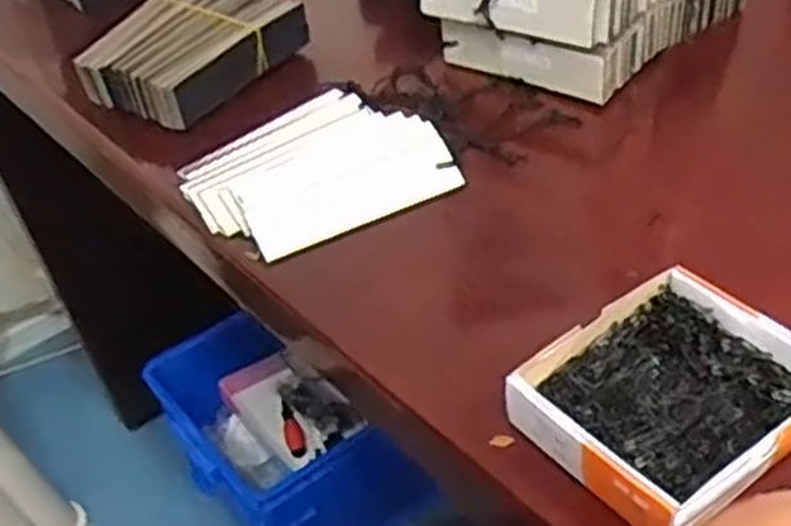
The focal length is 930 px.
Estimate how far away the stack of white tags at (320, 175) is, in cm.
56.1
